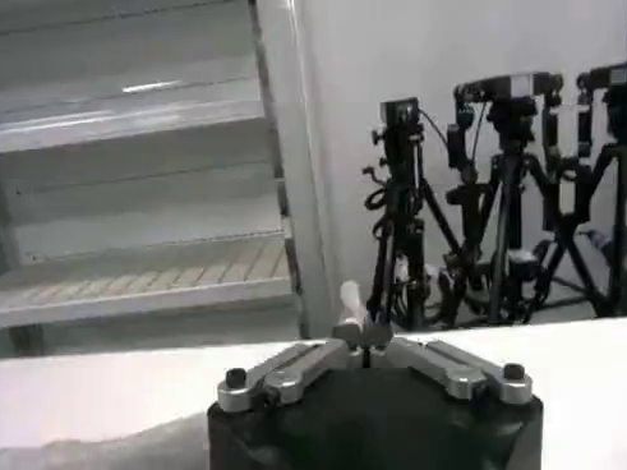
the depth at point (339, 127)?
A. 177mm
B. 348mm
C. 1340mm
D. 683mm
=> C.
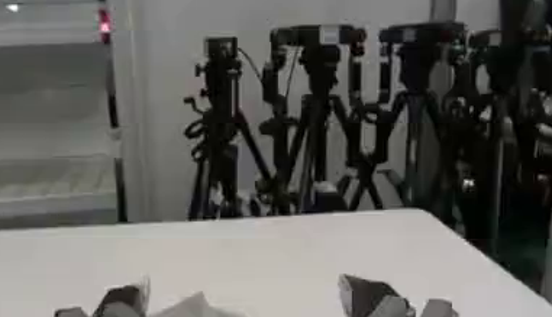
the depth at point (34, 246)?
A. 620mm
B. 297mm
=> A.
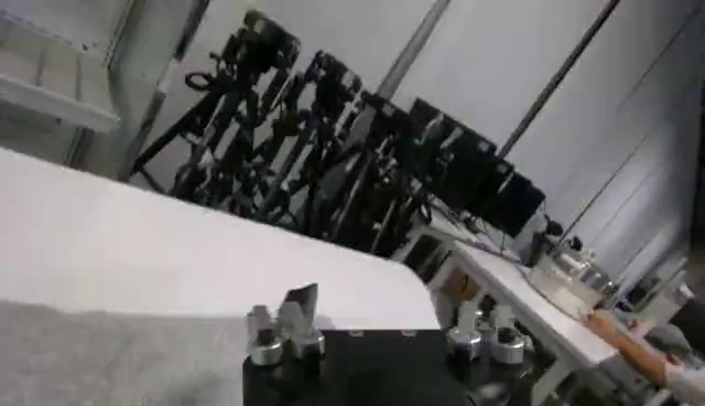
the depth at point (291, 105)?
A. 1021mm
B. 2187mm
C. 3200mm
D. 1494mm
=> A.
